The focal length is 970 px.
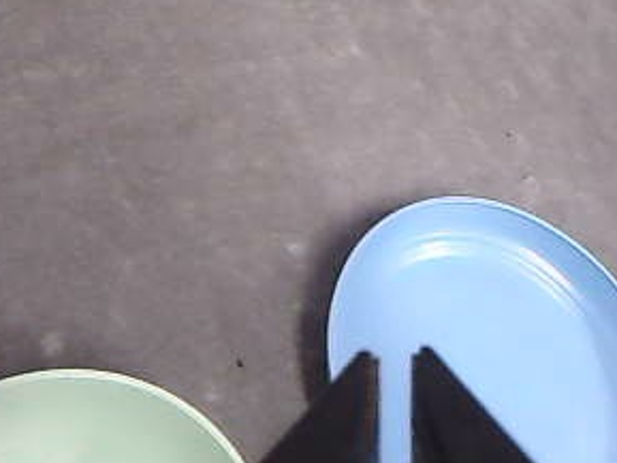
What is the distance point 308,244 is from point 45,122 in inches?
5.39

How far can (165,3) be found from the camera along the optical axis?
0.529 metres

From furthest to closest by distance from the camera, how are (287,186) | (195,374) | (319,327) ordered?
(287,186) → (319,327) → (195,374)

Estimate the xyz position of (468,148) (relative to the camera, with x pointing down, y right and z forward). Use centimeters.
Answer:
(-4.9, 9.5, 57.1)

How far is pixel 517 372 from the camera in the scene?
1.613ft

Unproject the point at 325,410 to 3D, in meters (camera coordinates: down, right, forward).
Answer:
(0.019, 0.002, 0.106)

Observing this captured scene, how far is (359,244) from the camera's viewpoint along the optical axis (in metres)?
0.469

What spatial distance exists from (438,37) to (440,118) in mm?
68

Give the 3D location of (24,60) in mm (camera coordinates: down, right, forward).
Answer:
(-82, -135, 474)

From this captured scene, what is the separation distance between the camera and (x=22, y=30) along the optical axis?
0.483 metres

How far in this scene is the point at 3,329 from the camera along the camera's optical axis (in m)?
0.409

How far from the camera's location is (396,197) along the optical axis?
52.8cm

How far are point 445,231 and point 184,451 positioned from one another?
201 mm

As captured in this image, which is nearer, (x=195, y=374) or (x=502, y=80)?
(x=195, y=374)

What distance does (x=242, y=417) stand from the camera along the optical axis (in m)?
0.430

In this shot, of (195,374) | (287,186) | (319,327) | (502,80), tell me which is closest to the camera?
(195,374)

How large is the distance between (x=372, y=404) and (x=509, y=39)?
564 mm

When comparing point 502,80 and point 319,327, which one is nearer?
point 319,327

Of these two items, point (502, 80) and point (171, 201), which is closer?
point (171, 201)

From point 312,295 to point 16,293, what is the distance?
5.30 inches

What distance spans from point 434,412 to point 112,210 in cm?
36.6

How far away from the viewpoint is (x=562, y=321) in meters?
0.517

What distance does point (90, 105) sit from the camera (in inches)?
18.79
